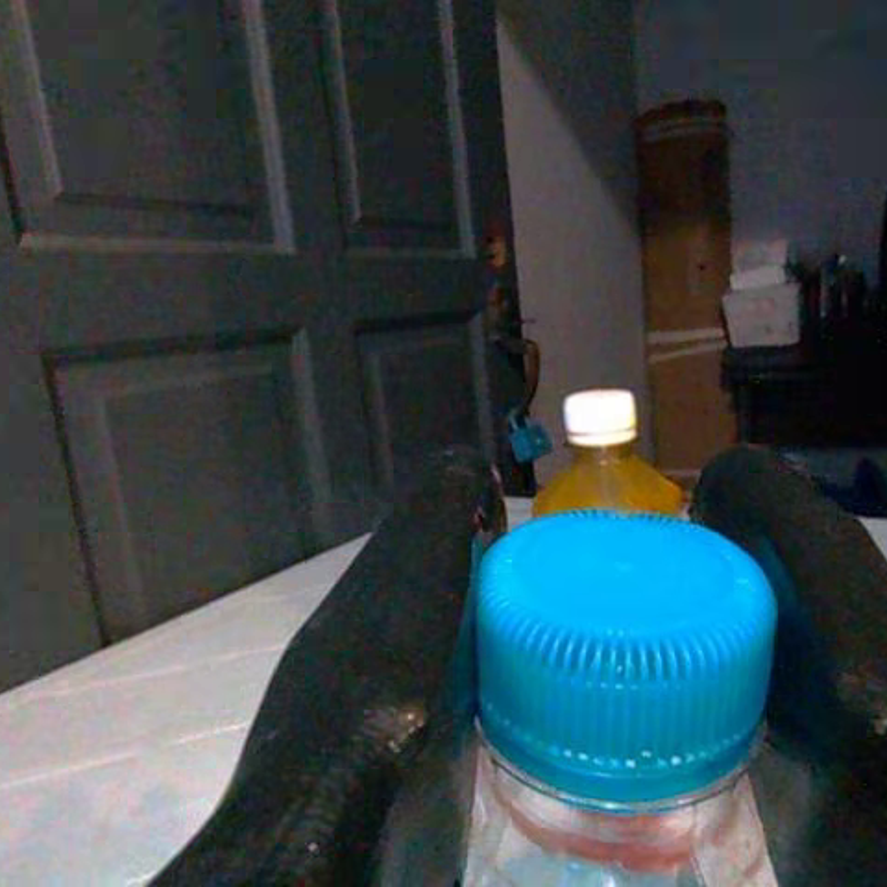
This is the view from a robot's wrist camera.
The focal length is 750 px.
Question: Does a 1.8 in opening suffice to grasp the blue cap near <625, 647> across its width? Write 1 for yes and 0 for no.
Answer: 1

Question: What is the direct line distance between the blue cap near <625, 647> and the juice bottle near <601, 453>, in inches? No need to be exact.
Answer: 10 in

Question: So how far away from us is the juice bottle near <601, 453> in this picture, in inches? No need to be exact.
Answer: 12 in

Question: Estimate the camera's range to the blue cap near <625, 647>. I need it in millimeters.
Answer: 62 mm

